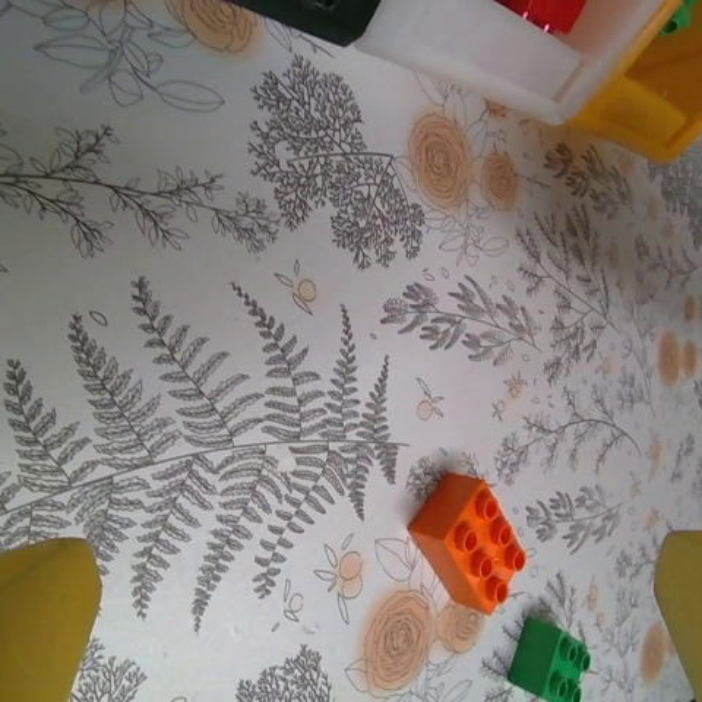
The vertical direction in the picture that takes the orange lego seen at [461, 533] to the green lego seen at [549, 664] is down.
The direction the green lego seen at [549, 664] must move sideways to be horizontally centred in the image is left.
